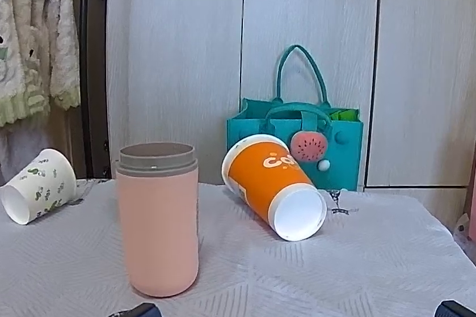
Q: how far between the orange cup near (260,169) and the white leaf-print cup near (42,187)
In cm, please. Digits only.
A: 24.8
Q: How much jaw opening does the orange cup near (260,169) require (cm)? Digits only.
A: 6.8
Q: What distance separates the white leaf-print cup near (42,187) from the camera (cm)? Digits only.
A: 41.2
Q: How far does the teal bag lie from the point of view of this shot (cm)? Digits only.
A: 86.2
